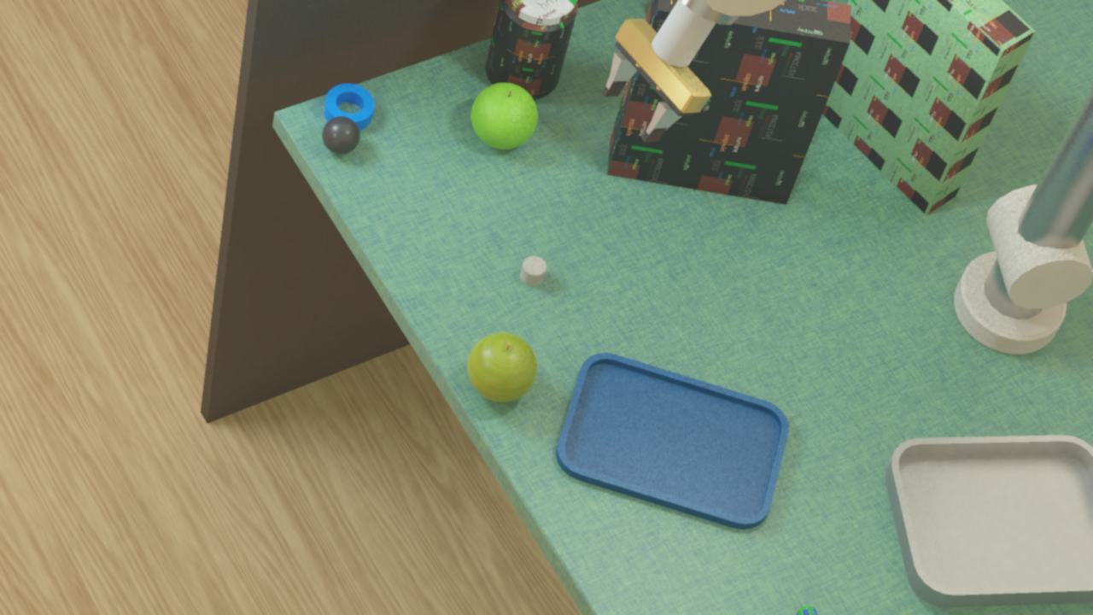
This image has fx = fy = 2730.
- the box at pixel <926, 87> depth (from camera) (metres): 3.03
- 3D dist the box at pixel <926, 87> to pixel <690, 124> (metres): 0.27
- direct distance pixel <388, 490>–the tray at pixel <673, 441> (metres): 0.84
